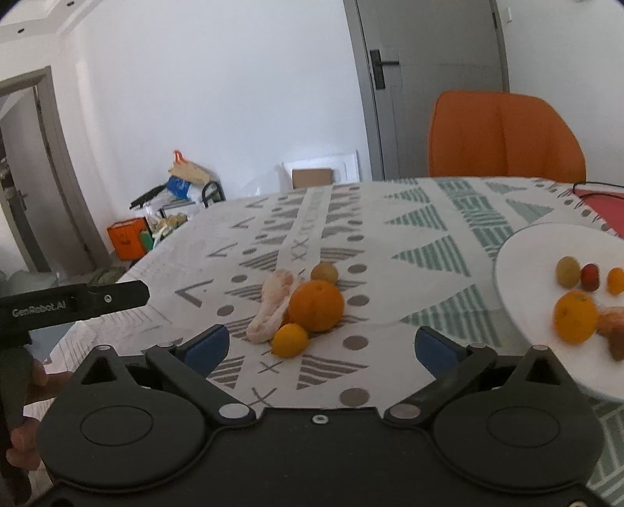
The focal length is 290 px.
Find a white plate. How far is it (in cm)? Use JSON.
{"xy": [529, 291], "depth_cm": 19.0}
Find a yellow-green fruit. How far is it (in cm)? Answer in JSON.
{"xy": [323, 272], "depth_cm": 26.6}
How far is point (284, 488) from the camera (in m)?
0.036
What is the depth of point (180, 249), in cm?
41.5
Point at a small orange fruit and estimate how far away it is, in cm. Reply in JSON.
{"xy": [317, 305], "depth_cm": 21.7}
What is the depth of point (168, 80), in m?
1.515
